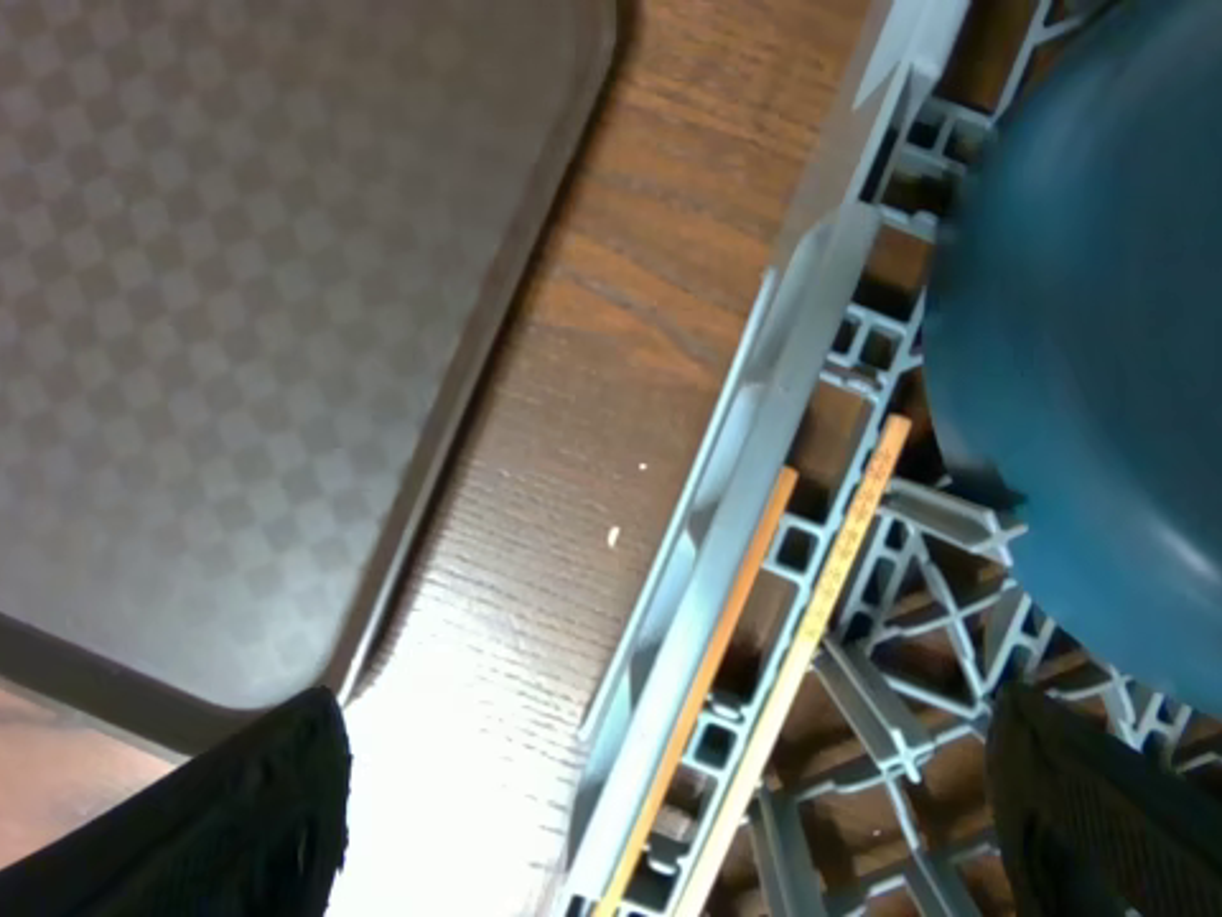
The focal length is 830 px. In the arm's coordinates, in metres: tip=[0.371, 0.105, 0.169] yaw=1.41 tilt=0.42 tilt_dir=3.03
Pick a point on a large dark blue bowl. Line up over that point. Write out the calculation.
Large dark blue bowl: pixel (1202, 327)
Spot straight below the gripper: (659, 588)
Gap right in the picture ≈ 0.110 m
Gap up in the picture ≈ 0.060 m
Picture right, in the arm's axes = (cos(yaw), sin(yaw)) = (cos(1.41), sin(1.41)) = (0.160, 0.987)
Picture up, in the arm's axes = (-sin(yaw), cos(yaw)) = (-0.987, 0.160)
Move = gap right × picture right + gap up × picture up = 0.110 × (0.160, 0.987) + 0.060 × (-0.987, 0.160) = (-0.042, 0.118) m
Goal = tip + move = (0.371, 0.105) + (-0.042, 0.118) = (0.329, 0.223) m
Length of the move = √((-0.042)² + 0.118²) = 0.125 m
Lined up before moving (within 0.02 m)? 0.125 ≥ 0.02, so no
